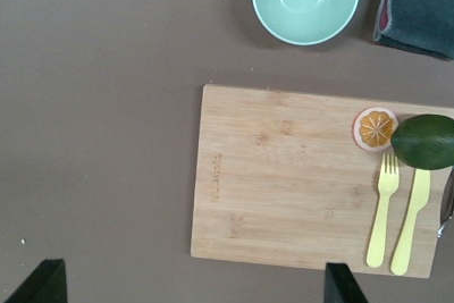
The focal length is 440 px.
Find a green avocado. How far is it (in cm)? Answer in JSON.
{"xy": [428, 142], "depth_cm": 49.6}
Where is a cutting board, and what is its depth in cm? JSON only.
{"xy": [287, 184], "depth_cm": 57.1}
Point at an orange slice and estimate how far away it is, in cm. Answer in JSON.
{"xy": [373, 128], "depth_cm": 54.9}
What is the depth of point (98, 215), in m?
0.604
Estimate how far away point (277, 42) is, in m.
0.550
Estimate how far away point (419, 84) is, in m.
0.554
